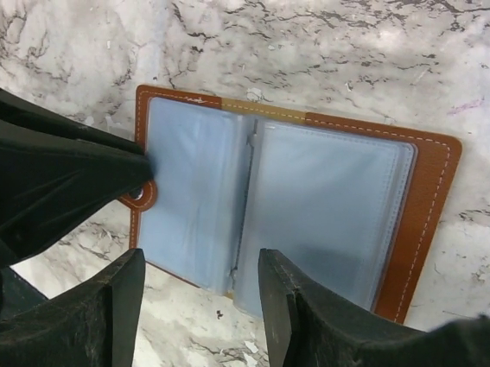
from the fingertips, is the card holder at pixel (317, 186) under 3 inches away
(yes/no)
Yes.
